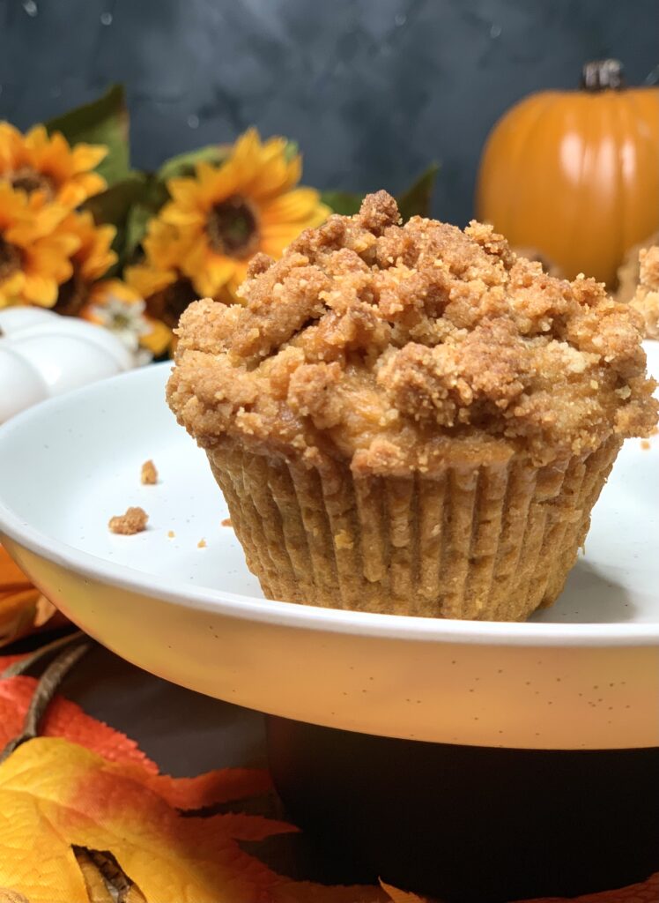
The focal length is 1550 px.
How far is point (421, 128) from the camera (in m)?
0.83
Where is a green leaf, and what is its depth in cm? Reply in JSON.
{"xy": [100, 130], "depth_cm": 70.6}
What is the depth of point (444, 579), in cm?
43.3
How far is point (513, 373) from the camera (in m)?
0.41
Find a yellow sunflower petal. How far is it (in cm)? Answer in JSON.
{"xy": [292, 207], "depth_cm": 67.0}
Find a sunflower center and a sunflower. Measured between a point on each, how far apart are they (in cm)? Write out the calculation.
Sunflower center: pixel (233, 227), depth ≈ 67.0 cm
Sunflower: pixel (228, 218), depth ≈ 66.9 cm
Offset across the image ≈ 0.5 cm
Depth offset = 67.0 - 66.9 = 0.1 cm
Distance = √(offset across the image² + depth offset²) = √(0.5² + 0.1²) = 0.5 cm
